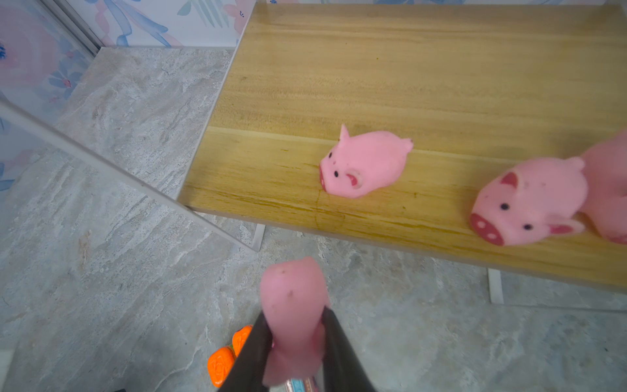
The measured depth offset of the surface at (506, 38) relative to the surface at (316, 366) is three inches.
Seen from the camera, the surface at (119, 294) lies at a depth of twelve inches.
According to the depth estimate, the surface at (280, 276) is four inches from the camera.
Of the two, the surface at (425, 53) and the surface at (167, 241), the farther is the surface at (167, 241).
